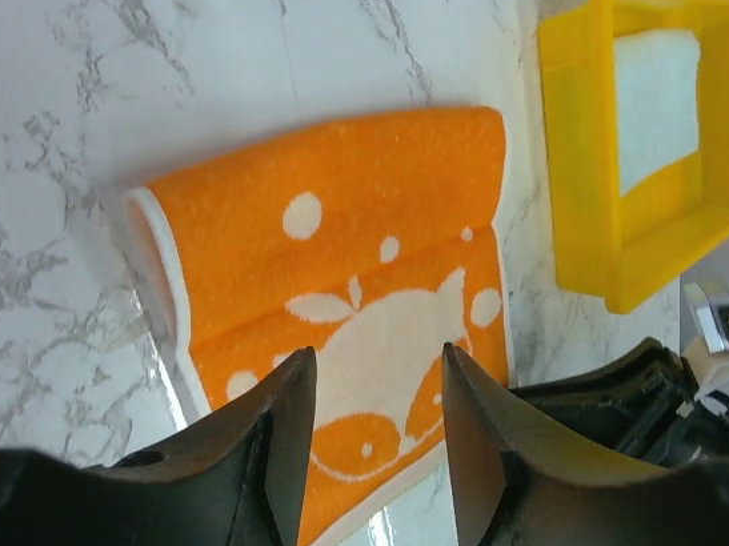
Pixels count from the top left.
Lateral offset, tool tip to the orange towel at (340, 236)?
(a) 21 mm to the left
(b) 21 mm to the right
a
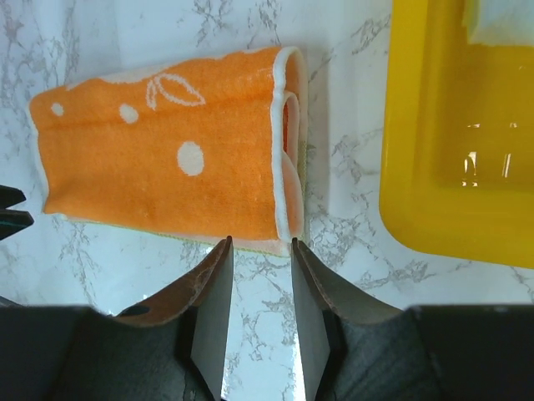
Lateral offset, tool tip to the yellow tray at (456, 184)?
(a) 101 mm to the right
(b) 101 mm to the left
a
